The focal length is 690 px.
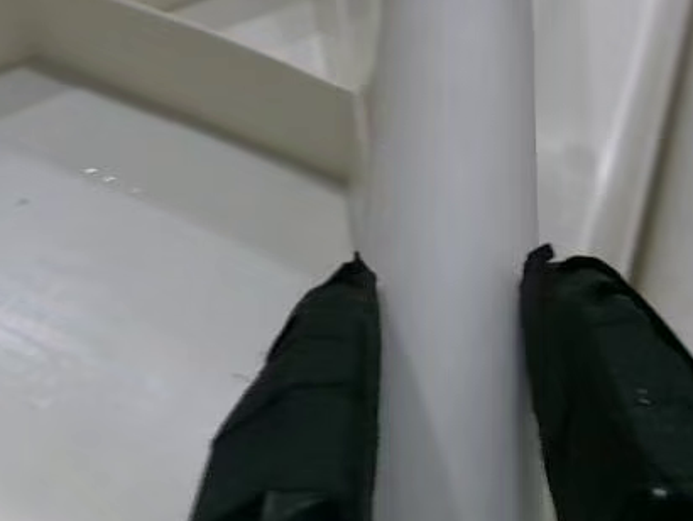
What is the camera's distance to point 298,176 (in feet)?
0.549

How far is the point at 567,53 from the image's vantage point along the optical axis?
0.667 feet

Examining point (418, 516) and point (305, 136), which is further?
point (305, 136)

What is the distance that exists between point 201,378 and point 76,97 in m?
0.083

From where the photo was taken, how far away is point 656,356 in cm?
6.8

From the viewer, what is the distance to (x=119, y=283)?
151 millimetres

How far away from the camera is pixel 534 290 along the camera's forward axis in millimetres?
88

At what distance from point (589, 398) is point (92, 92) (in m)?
0.151

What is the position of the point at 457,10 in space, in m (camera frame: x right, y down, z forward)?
(0.021, -0.048, 0.128)

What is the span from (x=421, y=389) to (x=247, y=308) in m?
0.064

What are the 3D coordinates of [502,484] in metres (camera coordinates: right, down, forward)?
(0.020, 0.028, 0.088)

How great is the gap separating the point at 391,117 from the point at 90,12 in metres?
0.086

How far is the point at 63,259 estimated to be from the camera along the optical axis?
15.5cm

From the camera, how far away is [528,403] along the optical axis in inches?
3.63

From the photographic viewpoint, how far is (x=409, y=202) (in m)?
0.111

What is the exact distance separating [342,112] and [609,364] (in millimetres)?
99

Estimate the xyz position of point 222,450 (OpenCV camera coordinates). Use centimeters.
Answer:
(-1.1, 1.8, 6.7)

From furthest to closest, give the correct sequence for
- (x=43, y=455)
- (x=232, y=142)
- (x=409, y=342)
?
(x=232, y=142) > (x=43, y=455) > (x=409, y=342)

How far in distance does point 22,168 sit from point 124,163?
2.3 cm

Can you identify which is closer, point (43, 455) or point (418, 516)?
point (418, 516)

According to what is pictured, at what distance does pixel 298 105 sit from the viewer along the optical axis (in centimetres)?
15.7

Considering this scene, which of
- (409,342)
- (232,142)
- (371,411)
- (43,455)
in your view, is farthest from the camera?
(232,142)
